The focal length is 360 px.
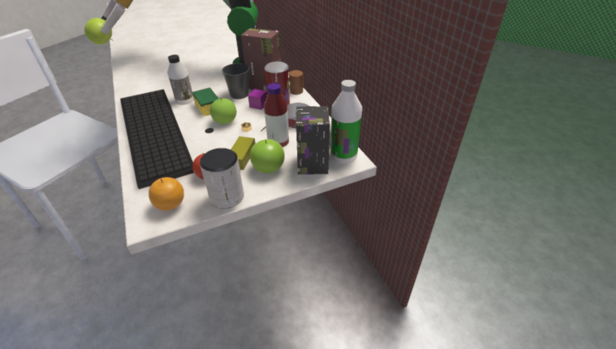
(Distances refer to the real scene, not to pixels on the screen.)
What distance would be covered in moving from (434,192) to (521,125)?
5.896 feet

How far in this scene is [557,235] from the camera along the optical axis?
1.730 meters

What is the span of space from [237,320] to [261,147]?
91.5cm

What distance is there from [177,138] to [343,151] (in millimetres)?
427

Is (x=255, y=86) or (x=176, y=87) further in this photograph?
(x=255, y=86)

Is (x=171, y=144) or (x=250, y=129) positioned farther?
(x=250, y=129)

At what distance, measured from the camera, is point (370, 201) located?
57.49 inches

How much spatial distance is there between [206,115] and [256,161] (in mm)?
321

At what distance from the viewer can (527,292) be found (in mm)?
1505

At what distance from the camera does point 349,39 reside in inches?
49.48

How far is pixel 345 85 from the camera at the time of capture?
75.5 cm

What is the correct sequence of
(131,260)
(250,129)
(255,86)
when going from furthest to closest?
(131,260)
(255,86)
(250,129)

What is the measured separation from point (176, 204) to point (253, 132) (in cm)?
31.3

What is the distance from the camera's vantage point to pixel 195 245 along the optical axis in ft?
5.608

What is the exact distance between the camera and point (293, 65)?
72.63 inches

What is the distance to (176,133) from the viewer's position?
0.942 m

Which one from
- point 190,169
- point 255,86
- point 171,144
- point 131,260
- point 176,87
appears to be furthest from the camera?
point 131,260

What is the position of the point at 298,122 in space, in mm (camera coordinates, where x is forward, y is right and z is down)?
(753, -21, -109)

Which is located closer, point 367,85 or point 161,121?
point 161,121

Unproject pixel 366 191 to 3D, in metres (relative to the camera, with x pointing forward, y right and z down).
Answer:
(1.467, 0.238, 0.070)

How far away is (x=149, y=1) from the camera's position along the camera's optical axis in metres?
1.889

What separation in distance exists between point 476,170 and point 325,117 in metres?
1.631

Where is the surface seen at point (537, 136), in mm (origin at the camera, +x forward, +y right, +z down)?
(2340, 1489, -248)
